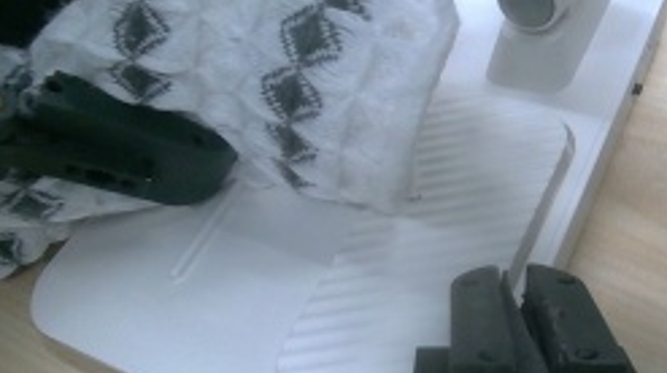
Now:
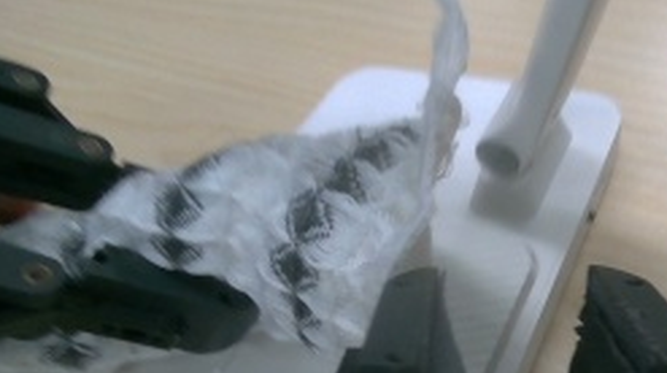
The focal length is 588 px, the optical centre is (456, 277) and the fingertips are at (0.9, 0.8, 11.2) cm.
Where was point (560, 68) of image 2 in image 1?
out of view
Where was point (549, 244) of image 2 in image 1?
[587, 119]
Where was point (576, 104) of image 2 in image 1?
out of view
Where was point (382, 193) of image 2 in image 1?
[386, 8]
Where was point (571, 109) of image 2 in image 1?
out of view
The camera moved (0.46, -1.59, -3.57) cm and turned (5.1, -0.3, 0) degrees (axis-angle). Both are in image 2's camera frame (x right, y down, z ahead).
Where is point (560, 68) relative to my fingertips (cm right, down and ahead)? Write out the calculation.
Match in image 1: out of view, so can't triangulate
Depth by eye ≈ 14.1 cm
Right of the camera = (x - centre x) · depth / focal length = (560 - 456) · 14.1 / 588 = 2.5 cm
Down from the camera = (y - centre y) · depth / focal length = (68 - 277) · 14.1 / 588 = -5.0 cm
From the fingertips = (right, down, depth) - fingertips = (2.5, -5.0, 14.1) - (0.9, 0.8, 11.2) = (1.6, -5.8, 2.9) cm
Is that point where the fingertips would close? no
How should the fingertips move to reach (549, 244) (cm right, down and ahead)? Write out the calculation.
Match in image 1: (587, 119)
Lens distortion: small
Corrected for the turn = (587, 119) rotated by (-5.1, 0.3, 0) degrees = (588, 174)
Shift in y = 174 - 244 = -70 px
Pixels from centre = 174 - 277 = -103 px
Depth = (focal length · move down - pixels from centre · move ahead) / shift = (588 · (-1.59) - (-103) · (-3.57)) / (-70) = (-934.92 - 367.71) / (-70) = -1302.63 / (-70) = 18.6 cm
Right of the camera = (x - centre x) · depth / focal length = (549 - 456) · 18.6 / 588 = 2.9 cm
Down from the camera = (y - centre y) · depth / focal length = (244 - 277) · 18.6 / 588 = -1.0 cm
From the fingertips = (right, down, depth) - fingertips = (2.9, -1.0, 18.6) - (0.9, 0.8, 11.2) = (2.0, -1.8, 7.4) cm
Is that point where the fingertips would close? no
